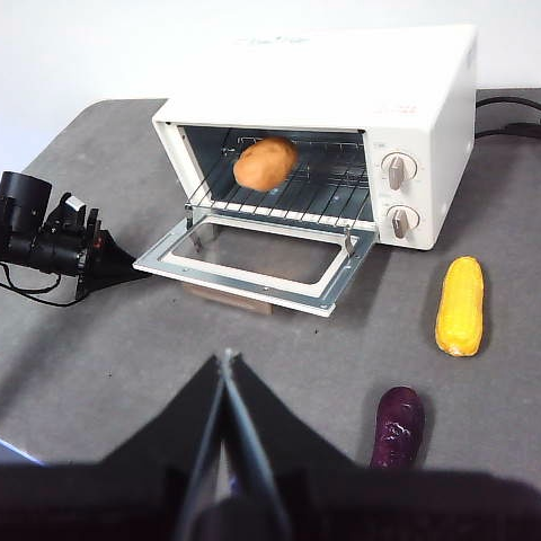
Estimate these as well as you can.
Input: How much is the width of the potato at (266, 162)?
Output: 3.3 in
